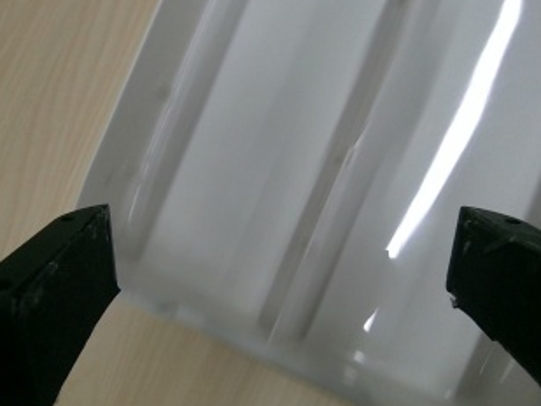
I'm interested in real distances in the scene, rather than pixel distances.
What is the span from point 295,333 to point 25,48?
0.271 m

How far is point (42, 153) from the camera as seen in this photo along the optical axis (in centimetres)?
24.8

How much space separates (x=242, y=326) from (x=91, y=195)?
0.405 ft

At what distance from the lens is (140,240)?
0.235m

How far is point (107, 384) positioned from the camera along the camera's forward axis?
0.229 meters

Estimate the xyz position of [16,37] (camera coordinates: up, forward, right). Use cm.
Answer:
(12.0, 26.0, -18.3)

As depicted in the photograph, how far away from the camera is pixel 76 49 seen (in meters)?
0.257

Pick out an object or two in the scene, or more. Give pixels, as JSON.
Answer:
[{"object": "white bin", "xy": [330, 168]}]

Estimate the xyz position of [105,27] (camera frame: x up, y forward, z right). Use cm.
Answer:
(12.2, 25.4, -11.4)

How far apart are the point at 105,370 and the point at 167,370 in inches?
1.56

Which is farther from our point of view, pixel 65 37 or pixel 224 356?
pixel 65 37

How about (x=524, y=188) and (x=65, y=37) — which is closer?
(x=524, y=188)

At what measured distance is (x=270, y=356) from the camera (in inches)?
8.89

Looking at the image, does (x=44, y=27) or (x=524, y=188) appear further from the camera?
(x=44, y=27)

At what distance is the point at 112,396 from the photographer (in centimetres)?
22.8

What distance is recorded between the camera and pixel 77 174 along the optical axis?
0.243 meters

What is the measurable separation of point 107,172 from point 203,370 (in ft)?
0.445

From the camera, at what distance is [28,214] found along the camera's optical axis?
0.244m
